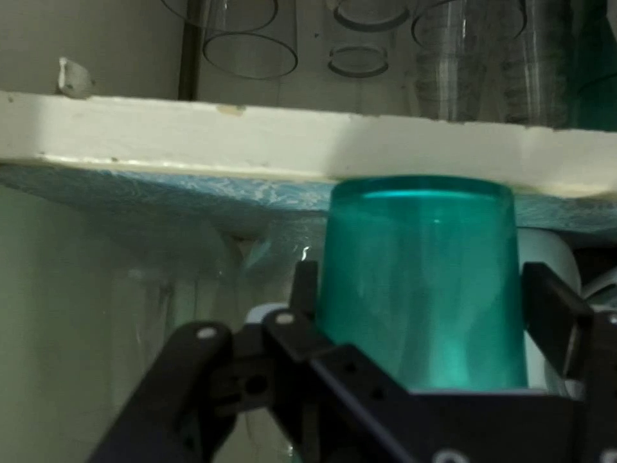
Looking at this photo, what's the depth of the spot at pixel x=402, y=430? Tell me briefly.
Roughly 7.4 cm from the viewpoint.
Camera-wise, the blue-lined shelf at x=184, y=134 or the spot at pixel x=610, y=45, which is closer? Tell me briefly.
That's the blue-lined shelf at x=184, y=134.
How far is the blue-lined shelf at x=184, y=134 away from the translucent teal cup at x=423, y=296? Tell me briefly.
Close to 9.1 cm.
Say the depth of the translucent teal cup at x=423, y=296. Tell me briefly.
Depth: 13.9 cm.
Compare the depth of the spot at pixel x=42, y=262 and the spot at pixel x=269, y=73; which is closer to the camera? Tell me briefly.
That would be the spot at pixel x=42, y=262.
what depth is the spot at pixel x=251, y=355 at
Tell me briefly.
11.4 cm, roughly.
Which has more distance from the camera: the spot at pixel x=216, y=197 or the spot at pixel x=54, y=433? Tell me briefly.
The spot at pixel x=54, y=433 is the farther one.
